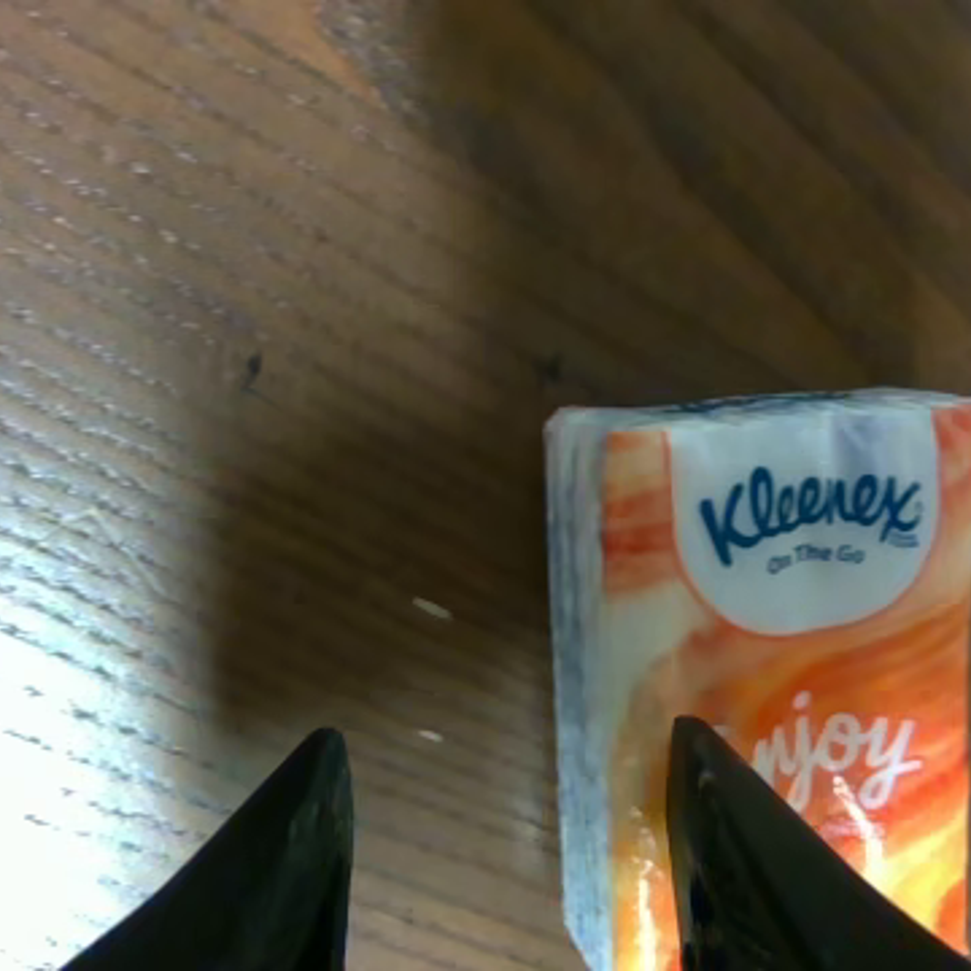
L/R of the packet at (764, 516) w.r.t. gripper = right
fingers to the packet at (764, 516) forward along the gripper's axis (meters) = 0.016
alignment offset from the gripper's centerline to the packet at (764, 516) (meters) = right 0.031, then up 0.027
